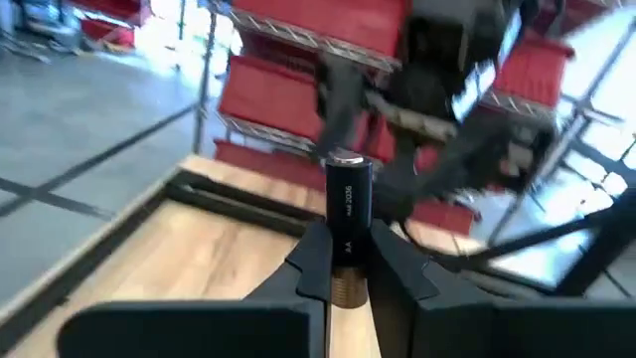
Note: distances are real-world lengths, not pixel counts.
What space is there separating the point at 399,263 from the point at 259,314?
4.7cm

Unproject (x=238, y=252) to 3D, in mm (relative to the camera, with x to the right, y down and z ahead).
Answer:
(-125, 107, 486)

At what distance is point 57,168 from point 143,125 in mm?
808

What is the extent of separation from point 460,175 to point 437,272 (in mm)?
193

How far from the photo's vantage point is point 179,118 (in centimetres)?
270.4

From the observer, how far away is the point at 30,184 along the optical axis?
1507 mm

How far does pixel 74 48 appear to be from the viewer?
3.27m

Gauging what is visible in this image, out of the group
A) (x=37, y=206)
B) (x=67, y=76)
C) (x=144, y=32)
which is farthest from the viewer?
(x=144, y=32)

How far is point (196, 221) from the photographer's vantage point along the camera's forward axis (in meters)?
0.52

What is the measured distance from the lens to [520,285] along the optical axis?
0.58 metres

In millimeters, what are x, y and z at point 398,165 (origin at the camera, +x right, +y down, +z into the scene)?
(70, -14, 286)

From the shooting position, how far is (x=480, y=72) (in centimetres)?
25.6

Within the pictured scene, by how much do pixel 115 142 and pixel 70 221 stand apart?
833 millimetres

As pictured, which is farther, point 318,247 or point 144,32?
point 144,32

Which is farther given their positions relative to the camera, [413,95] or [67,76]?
[67,76]

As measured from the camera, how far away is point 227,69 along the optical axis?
109.3 centimetres

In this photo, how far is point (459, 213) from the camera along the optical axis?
1236 mm

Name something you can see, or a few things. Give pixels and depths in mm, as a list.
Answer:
- battery (347, 215): 94 mm
